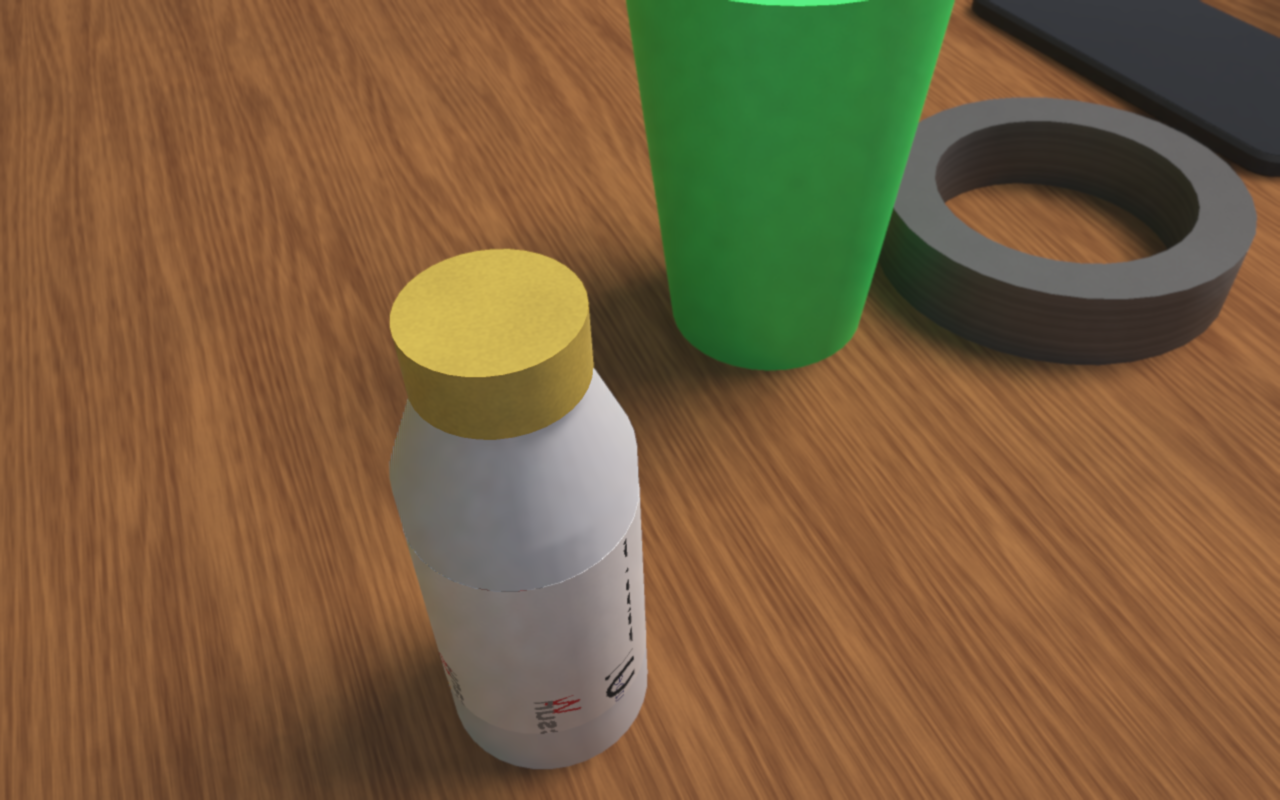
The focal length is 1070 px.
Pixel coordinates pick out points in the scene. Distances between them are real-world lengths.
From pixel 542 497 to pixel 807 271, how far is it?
132 millimetres

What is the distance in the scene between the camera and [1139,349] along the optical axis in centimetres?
30.0

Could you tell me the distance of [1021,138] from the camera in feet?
1.16

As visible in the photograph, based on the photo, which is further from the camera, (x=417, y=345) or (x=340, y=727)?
(x=340, y=727)

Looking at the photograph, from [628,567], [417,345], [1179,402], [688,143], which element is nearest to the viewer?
[417,345]

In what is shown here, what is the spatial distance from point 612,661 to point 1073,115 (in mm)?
253

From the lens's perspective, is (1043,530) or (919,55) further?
(1043,530)

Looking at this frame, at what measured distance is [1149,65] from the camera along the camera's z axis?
40.6 cm

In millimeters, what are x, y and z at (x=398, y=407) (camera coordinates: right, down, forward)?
(-67, 2, 299)

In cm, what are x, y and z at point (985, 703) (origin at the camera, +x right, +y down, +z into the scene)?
(7.4, 6.5, 22.9)

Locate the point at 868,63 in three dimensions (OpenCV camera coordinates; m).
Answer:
(0.049, -0.072, 0.231)

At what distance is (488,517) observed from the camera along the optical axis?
0.17 metres

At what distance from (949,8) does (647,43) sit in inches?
2.67

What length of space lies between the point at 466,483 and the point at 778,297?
13.8cm

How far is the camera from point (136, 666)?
0.795 ft

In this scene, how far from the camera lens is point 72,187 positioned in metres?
0.38

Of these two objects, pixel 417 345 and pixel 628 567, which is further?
pixel 628 567

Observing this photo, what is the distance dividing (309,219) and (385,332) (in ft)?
0.23

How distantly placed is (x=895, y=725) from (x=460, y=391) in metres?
0.13

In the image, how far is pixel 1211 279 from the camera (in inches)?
11.42

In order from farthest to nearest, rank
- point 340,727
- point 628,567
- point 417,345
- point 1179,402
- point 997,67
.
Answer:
point 997,67
point 1179,402
point 340,727
point 628,567
point 417,345

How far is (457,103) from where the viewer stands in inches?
16.43

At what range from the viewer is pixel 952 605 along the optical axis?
24.7cm
